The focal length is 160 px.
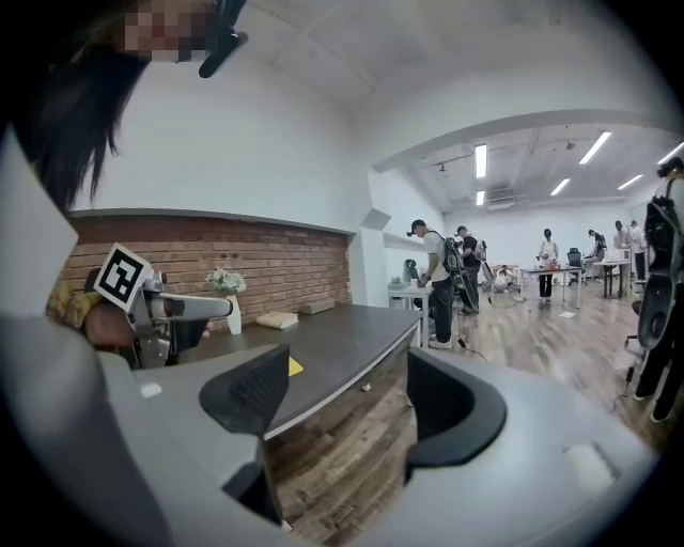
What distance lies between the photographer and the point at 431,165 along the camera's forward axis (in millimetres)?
2738

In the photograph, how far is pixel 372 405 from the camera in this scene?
1.011 metres

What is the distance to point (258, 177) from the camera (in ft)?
2.829

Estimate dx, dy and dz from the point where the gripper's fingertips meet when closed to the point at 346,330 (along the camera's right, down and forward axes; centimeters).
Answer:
(0.2, 26.2, 68.2)

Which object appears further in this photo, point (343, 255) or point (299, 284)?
point (343, 255)

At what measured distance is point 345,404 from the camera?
1.045 metres

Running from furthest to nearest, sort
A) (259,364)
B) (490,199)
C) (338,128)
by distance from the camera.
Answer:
(490,199)
(338,128)
(259,364)

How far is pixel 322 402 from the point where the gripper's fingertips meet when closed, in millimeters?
385

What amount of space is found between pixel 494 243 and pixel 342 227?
4922 mm

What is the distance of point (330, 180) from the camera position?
1.345 m

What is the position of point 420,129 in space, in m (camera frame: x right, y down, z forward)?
(0.677, -1.297, 1.142)

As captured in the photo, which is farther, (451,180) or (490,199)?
(490,199)

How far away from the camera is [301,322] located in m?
0.956

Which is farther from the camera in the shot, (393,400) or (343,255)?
(343,255)

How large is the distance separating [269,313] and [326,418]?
86.7 cm

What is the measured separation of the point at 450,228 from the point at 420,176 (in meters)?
2.274

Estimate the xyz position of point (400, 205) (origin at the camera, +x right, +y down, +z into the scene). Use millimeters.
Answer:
(859, -1038, 2467)

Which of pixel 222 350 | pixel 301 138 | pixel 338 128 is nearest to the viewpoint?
pixel 222 350

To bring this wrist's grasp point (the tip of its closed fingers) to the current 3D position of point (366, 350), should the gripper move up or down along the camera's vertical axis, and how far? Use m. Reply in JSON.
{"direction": "down", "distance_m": 0.259}

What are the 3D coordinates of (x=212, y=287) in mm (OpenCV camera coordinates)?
(-793, 111, 775)

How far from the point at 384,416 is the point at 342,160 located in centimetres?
226.6

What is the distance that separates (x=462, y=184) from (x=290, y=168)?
4220 mm

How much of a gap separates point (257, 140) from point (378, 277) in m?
1.627

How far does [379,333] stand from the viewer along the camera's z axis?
71.1 cm

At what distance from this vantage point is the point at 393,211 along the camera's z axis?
225.8cm

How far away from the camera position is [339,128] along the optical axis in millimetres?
1474

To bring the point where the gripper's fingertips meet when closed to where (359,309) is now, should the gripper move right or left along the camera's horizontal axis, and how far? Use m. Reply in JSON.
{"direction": "right", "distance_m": 0.096}
